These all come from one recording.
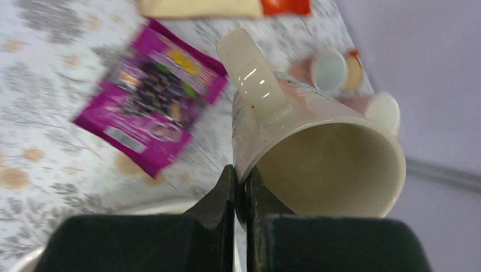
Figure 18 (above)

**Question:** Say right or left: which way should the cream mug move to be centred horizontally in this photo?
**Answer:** left

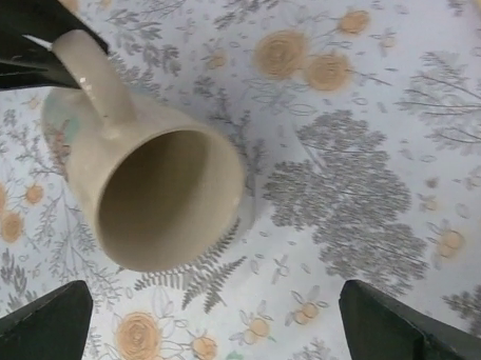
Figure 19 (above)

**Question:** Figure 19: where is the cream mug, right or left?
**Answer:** left

